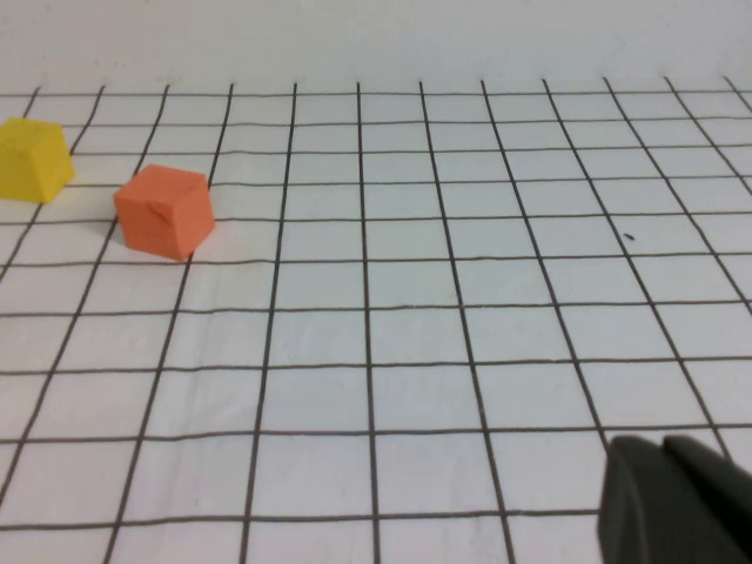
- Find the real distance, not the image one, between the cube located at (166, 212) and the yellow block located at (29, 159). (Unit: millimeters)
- 85 mm
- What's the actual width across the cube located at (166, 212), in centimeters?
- 4.6 cm
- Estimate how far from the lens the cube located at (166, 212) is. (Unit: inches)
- 12.5 in
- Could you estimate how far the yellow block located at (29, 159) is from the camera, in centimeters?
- 34.7 cm
